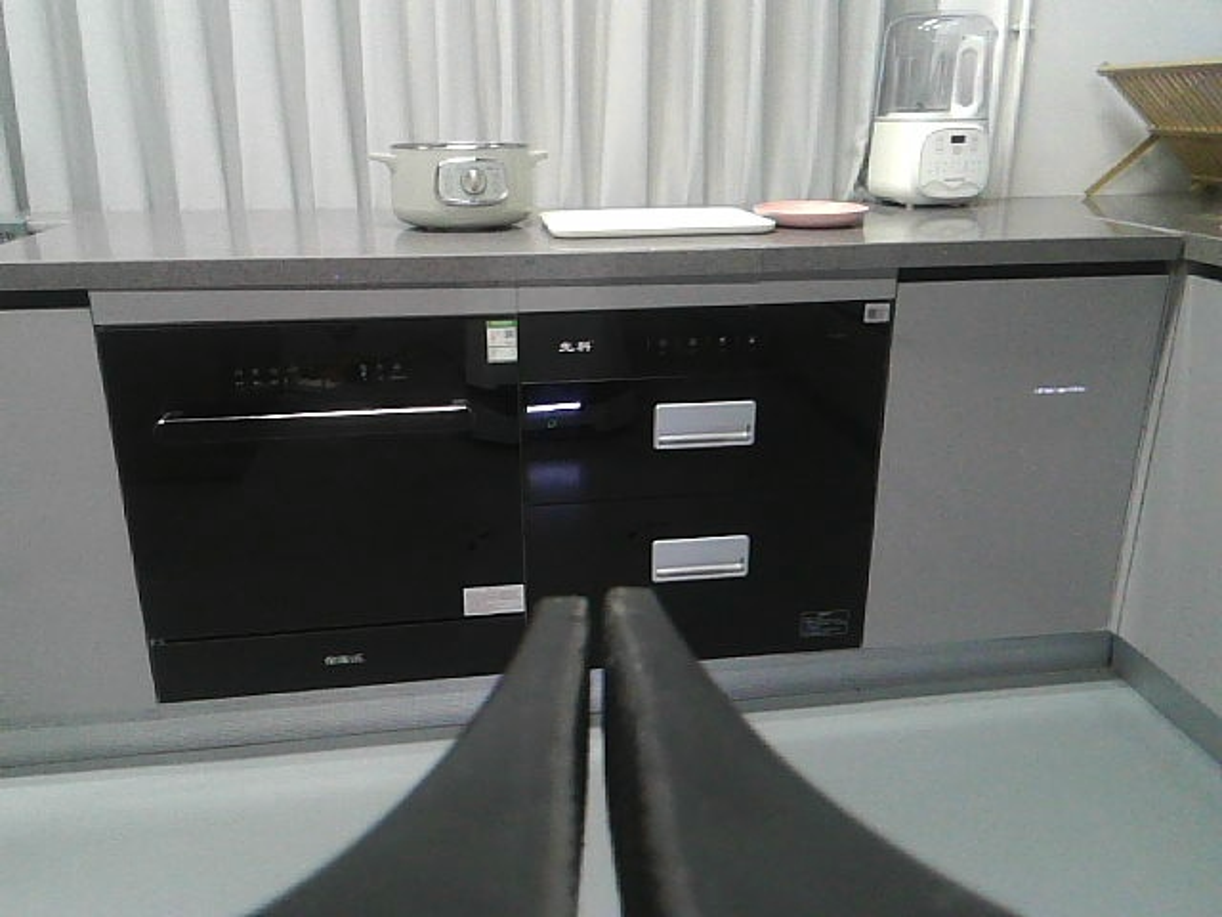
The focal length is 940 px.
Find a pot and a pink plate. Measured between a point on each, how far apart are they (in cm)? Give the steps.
Pot: at (447, 186), depth ≈ 153.1 cm
Pink plate: at (808, 214), depth ≈ 158.6 cm
Difference across the image ≈ 59.7 cm
Depth difference = 158.6 − 153.1 = 5.5 cm
Straight-line distance = √(difference across the image² + depth difference²) = √(59.7² + 5.5²) = 60.0 cm
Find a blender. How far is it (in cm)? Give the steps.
Location: (930, 109)
Opposite edges: (877, 105), (987, 111)
Size in the image = √((987 − 877)² + (111 − 105)²) = 110 px
True size ≈ 21.7 cm
Depth = focal length × true size ÷ size in the image = 940 × 21.7 ÷ 110 = 185.4 cm
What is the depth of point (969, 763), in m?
1.552
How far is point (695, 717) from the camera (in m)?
0.086
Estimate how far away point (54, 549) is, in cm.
141.7
